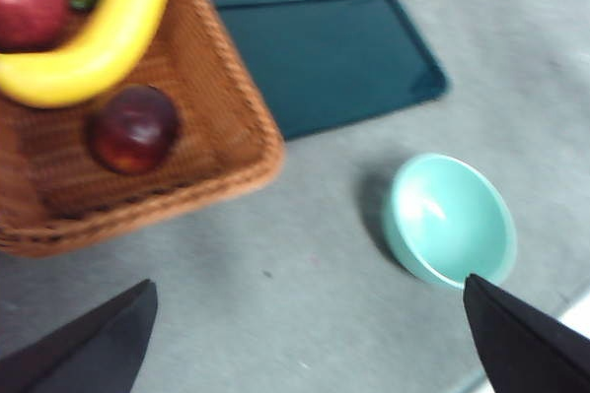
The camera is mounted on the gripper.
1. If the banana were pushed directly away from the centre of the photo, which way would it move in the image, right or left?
left
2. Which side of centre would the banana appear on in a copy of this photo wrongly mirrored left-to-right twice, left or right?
left
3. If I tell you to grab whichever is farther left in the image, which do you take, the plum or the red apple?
the red apple
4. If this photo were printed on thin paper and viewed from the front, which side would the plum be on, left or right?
left
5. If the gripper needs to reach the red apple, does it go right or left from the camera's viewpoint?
left
